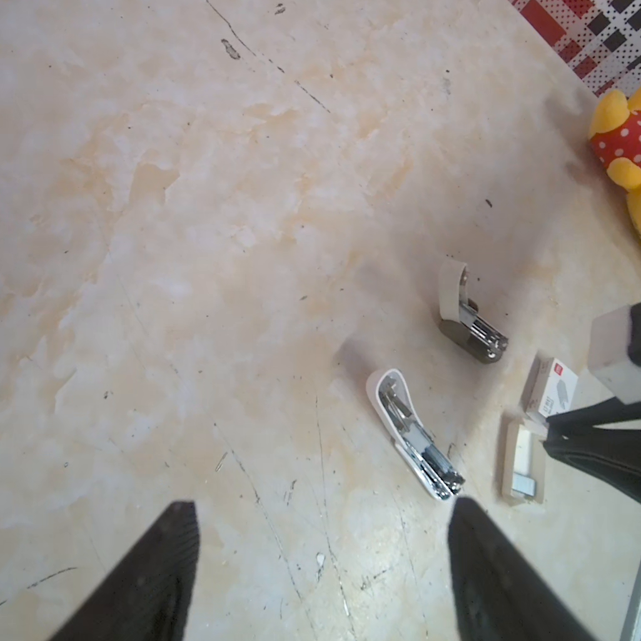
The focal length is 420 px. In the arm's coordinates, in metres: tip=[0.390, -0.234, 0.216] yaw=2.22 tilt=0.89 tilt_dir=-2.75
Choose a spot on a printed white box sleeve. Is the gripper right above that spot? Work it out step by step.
Printed white box sleeve: pixel (551, 388)
Where the gripper would land: (222, 486)
Error right in the picture ≈ 0.277 m
Error up in the picture ≈ 0.069 m
Picture right, in the arm's axes = (cos(yaw), sin(yaw)) = (cos(2.22), sin(2.22)) = (-0.605, 0.797)
Picture up, in the arm's axes = (-sin(yaw), cos(yaw)) = (-0.797, -0.605)
Move = error right · picture right + error up · picture up = 0.277 · (-0.605, 0.797) + 0.069 · (-0.797, -0.605) = (-0.223, 0.179) m
Goal = tip + move = (0.390, -0.234) + (-0.223, 0.179) = (0.167, -0.055) m
Distance to move = √((-0.223)² + 0.179²) = 0.286 m
Lined up (within 0.02 m)? 0.286 ≥ 0.02, so no
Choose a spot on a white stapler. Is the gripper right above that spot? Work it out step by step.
White stapler: pixel (411, 433)
Where the gripper would land: (222, 486)
Error right in the picture ≈ 0.135 m
Error up in the picture ≈ 0.032 m
Picture right, in the arm's axes = (cos(yaw), sin(yaw)) = (cos(2.22), sin(2.22)) = (-0.605, 0.797)
Picture up, in the arm's axes = (-sin(yaw), cos(yaw)) = (-0.797, -0.605)
Move = error right · picture right + error up · picture up = 0.135 · (-0.605, 0.797) + 0.032 · (-0.797, -0.605) = (-0.107, 0.088) m
Goal = tip + move = (0.390, -0.234) + (-0.107, 0.088) = (0.283, -0.146) m
Distance to move = √((-0.107)² + 0.088²) = 0.139 m
Lined up (within 0.02 m)? 0.139 ≥ 0.02, so no
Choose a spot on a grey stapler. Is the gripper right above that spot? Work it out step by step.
Grey stapler: pixel (470, 324)
Where the gripper would land: (222, 486)
Error right in the picture ≈ 0.194 m
Error up in the picture ≈ 0.114 m
Picture right, in the arm's axes = (cos(yaw), sin(yaw)) = (cos(2.22), sin(2.22)) = (-0.605, 0.797)
Picture up, in the arm's axes = (-sin(yaw), cos(yaw)) = (-0.797, -0.605)
Move = error right · picture right + error up · picture up = 0.194 · (-0.605, 0.797) + 0.114 · (-0.797, -0.605) = (-0.208, 0.086) m
Goal = tip + move = (0.390, -0.234) + (-0.208, 0.086) = (0.182, -0.148) m
Distance to move = √((-0.208)² + 0.086²) = 0.225 m
Lined up (within 0.02 m)? 0.225 ≥ 0.02, so no
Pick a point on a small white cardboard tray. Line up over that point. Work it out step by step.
Small white cardboard tray: pixel (514, 427)
Where the gripper would land: (222, 486)
Error right in the picture ≈ 0.237 m
Error up in the picture ≈ 0.038 m
Picture right, in the arm's axes = (cos(yaw), sin(yaw)) = (cos(2.22), sin(2.22)) = (-0.605, 0.797)
Picture up, in the arm's axes = (-sin(yaw), cos(yaw)) = (-0.797, -0.605)
Move = error right · picture right + error up · picture up = 0.237 · (-0.605, 0.797) + 0.038 · (-0.797, -0.605) = (-0.174, 0.166) m
Goal = tip + move = (0.390, -0.234) + (-0.174, 0.166) = (0.216, -0.068) m
Distance to move = √((-0.174)² + 0.166²) = 0.240 m
Already lined up (within 0.02 m)? 0.240 ≥ 0.02, so no
